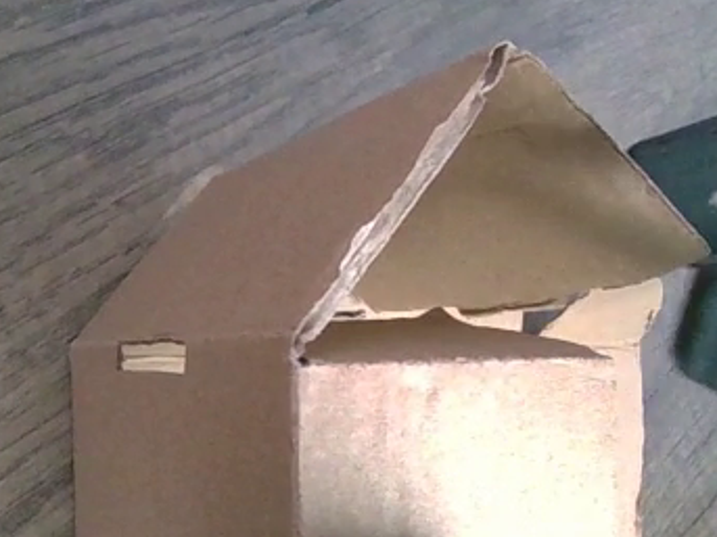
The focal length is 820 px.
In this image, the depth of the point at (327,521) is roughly 87 mm.
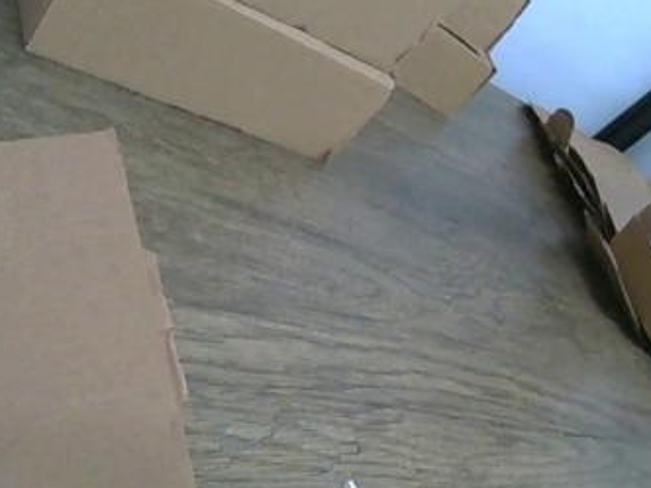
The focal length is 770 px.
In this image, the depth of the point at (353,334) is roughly 363 mm.
